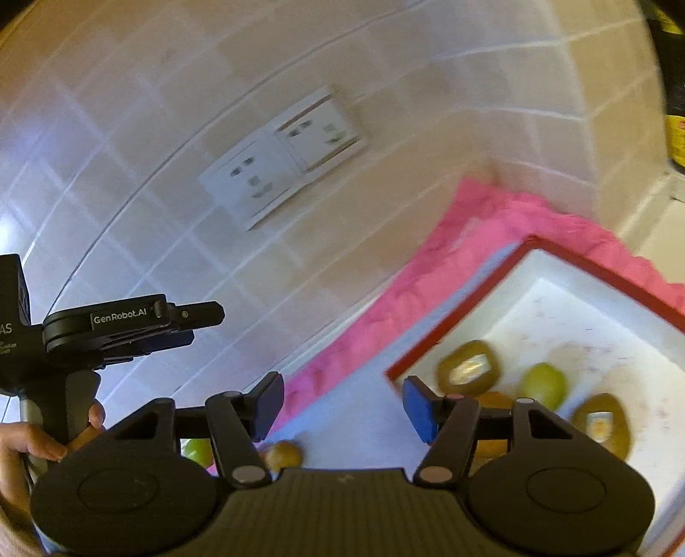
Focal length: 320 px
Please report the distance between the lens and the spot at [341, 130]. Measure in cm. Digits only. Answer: 31.9
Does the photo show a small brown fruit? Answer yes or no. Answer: Yes
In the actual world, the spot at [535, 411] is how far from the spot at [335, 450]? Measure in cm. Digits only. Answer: 31.0
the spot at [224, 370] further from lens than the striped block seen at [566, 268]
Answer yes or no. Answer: Not in view
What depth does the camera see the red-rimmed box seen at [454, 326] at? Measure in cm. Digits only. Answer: 31.1
